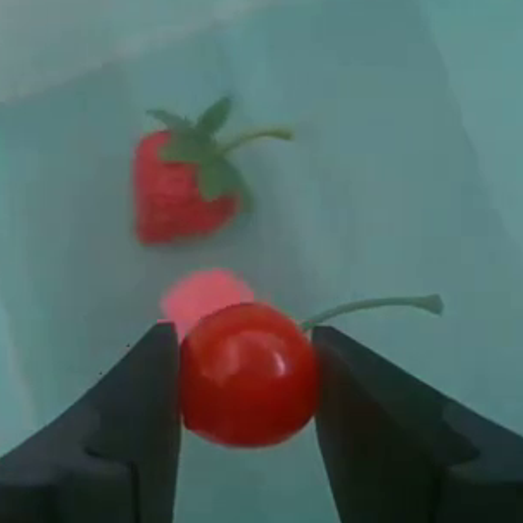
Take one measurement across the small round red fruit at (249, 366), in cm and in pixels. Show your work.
Real size ≈ 2.4 cm
Opposite edges: (249, 304), (249, 446)
Size in pixels = 446 - 304 = 142 px
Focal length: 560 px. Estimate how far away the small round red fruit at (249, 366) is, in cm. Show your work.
Depth = focal length · real size / size in pixels = 560 · 2.4 / 142 = 9.5 cm
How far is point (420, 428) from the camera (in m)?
0.07
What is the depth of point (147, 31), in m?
0.18
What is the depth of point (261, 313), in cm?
9.9
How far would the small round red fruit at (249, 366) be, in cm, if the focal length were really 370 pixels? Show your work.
Depth = focal length · real size / size in pixels = 370 · 2.4 / 142 = 6.3 cm
